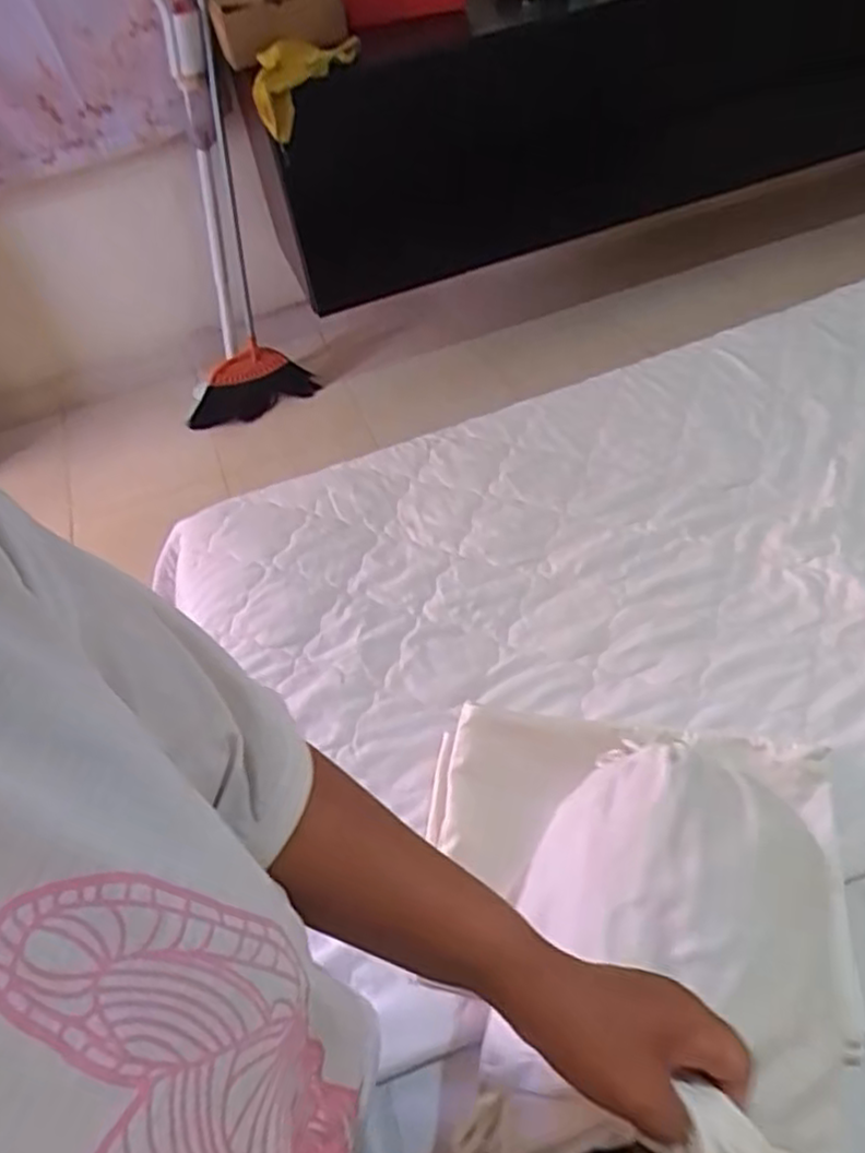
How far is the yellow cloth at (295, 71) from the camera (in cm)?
144.7
